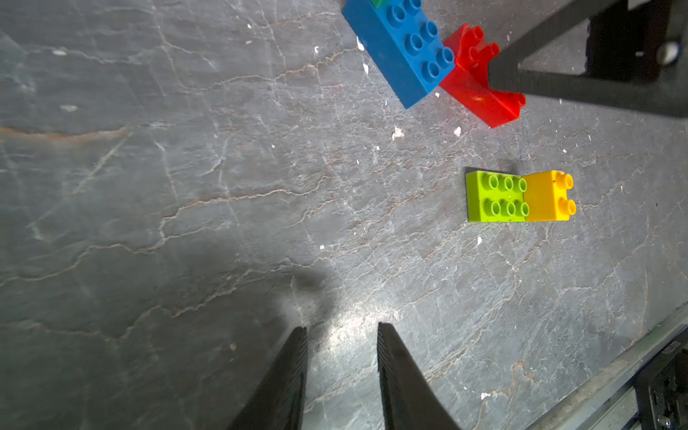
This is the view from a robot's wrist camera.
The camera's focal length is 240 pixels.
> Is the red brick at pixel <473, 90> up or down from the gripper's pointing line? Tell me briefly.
Go up.
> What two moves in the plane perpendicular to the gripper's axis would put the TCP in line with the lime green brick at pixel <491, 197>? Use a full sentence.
It's 9.8 cm to the right and 2.1 cm up in the gripper's frame.
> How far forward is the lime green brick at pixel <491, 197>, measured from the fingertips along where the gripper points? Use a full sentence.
The forward distance from the fingertips along the tool axis to the lime green brick at pixel <491, 197> is 8.2 cm.
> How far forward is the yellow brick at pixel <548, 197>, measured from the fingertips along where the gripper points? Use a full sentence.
The forward distance from the fingertips along the tool axis to the yellow brick at pixel <548, 197> is 8.3 cm.
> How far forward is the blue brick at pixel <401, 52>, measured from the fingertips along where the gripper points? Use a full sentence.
The forward distance from the fingertips along the tool axis to the blue brick at pixel <401, 52> is 8.6 cm.
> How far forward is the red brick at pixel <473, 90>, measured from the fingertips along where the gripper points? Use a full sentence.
The forward distance from the fingertips along the tool axis to the red brick at pixel <473, 90> is 11.4 cm.
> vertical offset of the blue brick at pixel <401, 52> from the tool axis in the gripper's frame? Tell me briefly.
Move 9.8 cm up.
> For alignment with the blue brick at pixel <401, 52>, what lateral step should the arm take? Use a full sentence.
With respect to the gripper tips, the lateral displacement of the blue brick at pixel <401, 52> is 3.1 cm to the right.
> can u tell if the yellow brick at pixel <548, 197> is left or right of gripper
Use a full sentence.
To center on the yellow brick at pixel <548, 197>, the arm must translate right.
